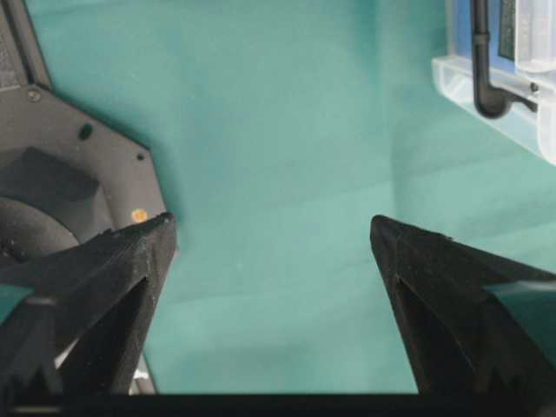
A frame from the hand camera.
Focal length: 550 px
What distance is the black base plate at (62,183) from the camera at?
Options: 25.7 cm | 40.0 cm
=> 40.0 cm
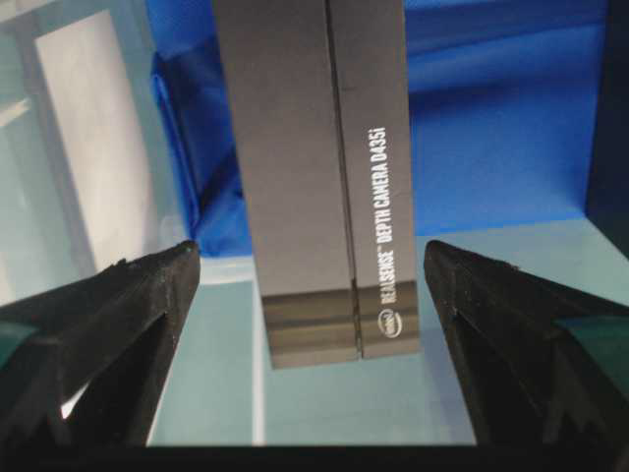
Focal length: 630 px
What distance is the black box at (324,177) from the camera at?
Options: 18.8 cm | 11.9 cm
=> 18.8 cm
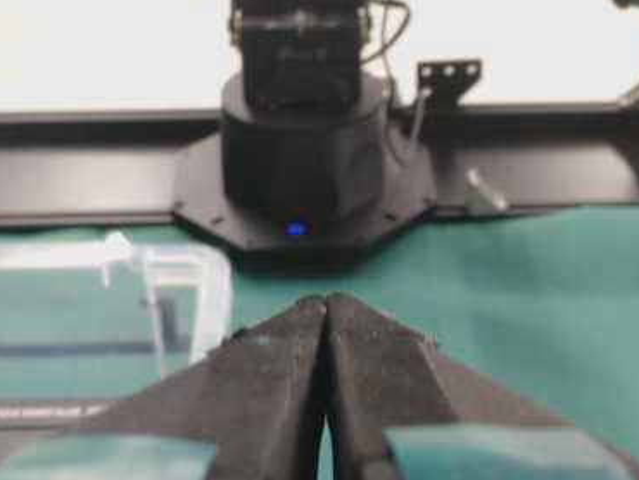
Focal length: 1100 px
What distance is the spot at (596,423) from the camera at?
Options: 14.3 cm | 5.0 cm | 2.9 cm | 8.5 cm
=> 14.3 cm
